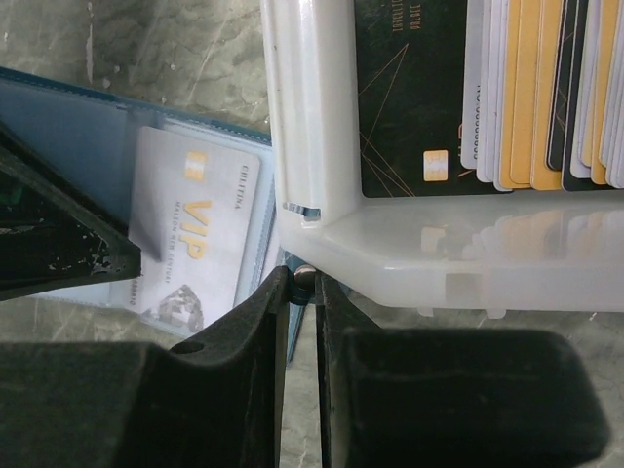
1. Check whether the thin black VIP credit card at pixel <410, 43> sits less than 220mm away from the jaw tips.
Yep
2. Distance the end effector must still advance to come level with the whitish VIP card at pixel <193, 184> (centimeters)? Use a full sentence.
Projected onto the approach axis, the distance from the fingertips to the whitish VIP card at pixel <193, 184> comes to 3.2cm.
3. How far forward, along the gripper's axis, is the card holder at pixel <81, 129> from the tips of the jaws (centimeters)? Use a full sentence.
Along the gripper's pointing direction, the card holder at pixel <81, 129> lies ahead of the fingertips by 5.2cm.
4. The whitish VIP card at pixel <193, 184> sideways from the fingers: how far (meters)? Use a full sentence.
Centering the tool tip on the whitish VIP card at pixel <193, 184> calls for a sideways translation of 0.048m left.
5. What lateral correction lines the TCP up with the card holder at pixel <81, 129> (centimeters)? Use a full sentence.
The lateral offset of the card holder at pixel <81, 129> from the gripper fingertips is 9.7cm left.
